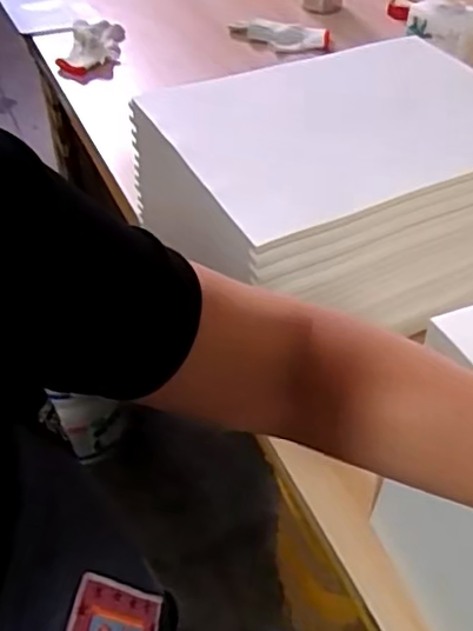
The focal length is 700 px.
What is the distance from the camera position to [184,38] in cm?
140.1

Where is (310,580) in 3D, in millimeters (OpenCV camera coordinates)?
(93, 336, 878)

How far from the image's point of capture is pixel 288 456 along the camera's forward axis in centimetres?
70.2

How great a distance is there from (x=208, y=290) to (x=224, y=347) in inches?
1.29

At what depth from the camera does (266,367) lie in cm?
37.9

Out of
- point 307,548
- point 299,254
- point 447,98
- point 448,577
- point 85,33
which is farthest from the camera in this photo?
point 85,33

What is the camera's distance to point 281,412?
0.393 meters

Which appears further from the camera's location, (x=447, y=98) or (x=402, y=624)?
(x=447, y=98)

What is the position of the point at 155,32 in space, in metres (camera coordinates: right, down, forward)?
(-0.164, -0.581, 1.453)

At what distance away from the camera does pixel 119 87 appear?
4.106 feet

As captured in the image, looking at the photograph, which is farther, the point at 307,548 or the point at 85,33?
the point at 85,33

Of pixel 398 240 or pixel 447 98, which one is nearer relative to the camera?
pixel 398 240

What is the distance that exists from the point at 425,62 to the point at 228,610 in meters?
1.093

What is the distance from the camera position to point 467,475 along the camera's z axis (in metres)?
0.354

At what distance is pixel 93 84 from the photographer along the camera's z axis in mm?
1244

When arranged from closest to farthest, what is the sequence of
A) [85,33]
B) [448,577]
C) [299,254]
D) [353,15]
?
[448,577] < [299,254] < [85,33] < [353,15]

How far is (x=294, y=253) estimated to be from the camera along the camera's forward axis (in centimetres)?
60.5

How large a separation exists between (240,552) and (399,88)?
104.3 centimetres

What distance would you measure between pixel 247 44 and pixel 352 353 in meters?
1.100

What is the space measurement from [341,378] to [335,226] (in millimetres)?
262

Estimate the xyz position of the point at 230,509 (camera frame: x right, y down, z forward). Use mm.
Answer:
(-13, 424, 1532)

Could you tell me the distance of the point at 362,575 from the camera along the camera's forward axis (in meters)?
0.626

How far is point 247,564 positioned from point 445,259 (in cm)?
95.1
